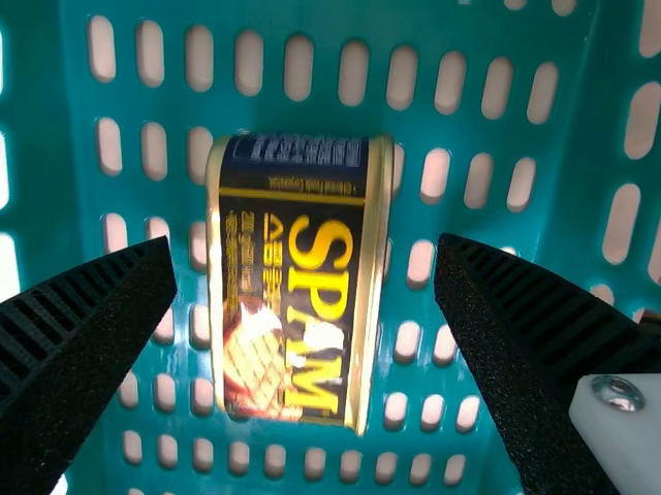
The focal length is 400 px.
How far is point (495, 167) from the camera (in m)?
0.160
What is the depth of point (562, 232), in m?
0.159
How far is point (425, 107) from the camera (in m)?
0.154
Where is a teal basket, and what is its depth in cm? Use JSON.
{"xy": [540, 169], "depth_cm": 16.1}
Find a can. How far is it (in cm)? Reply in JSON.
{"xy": [300, 203], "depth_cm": 10.9}
